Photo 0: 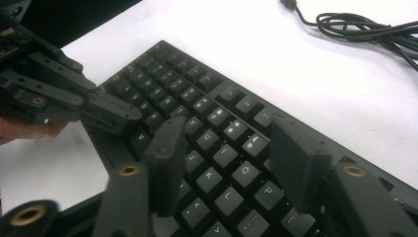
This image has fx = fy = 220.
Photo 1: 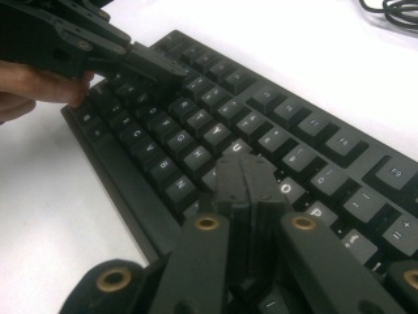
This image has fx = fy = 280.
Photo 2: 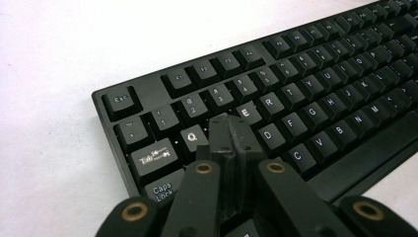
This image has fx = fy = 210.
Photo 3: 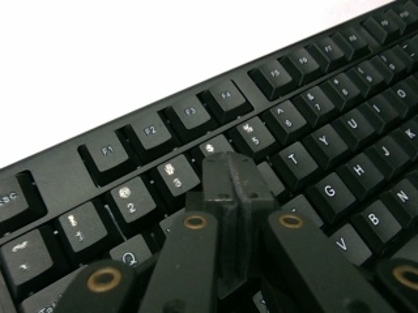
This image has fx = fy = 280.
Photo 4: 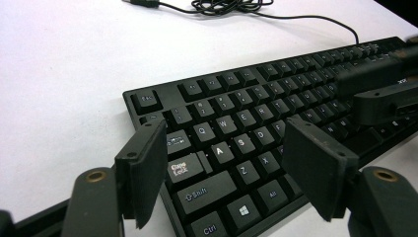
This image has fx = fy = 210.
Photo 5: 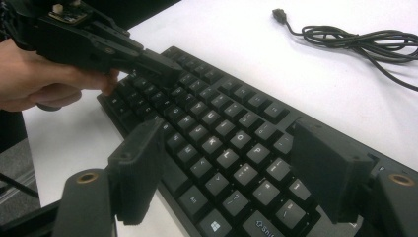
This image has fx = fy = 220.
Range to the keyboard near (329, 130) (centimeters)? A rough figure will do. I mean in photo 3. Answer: 13 cm from the camera.
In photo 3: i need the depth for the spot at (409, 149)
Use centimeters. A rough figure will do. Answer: It's roughly 13 cm from the lens.
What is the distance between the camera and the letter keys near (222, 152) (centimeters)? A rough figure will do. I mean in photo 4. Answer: I'd say 15 cm.
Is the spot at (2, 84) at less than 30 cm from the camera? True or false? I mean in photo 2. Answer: true
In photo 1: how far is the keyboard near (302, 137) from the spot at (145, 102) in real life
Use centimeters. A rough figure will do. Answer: 12 cm
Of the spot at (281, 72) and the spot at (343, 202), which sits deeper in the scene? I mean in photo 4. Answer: The spot at (281, 72), I'd say.
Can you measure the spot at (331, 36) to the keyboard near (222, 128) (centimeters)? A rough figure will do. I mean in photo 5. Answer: Somewhere around 20 cm.
